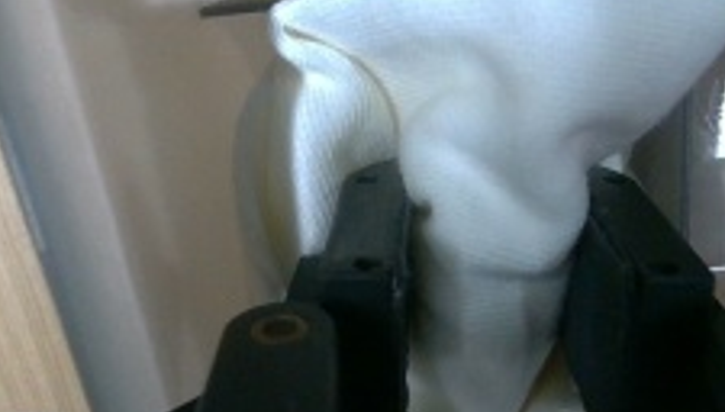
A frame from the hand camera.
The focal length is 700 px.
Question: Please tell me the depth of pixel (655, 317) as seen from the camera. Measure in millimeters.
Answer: 73 millimeters.

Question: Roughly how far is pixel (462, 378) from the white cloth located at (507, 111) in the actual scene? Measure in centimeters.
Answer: 3.8 centimeters.

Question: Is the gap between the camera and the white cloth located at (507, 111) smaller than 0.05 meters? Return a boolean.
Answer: False

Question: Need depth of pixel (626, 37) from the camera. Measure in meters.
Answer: 0.081 meters.

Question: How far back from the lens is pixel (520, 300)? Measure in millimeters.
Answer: 92 millimeters.

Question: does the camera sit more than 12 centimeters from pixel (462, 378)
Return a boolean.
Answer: False

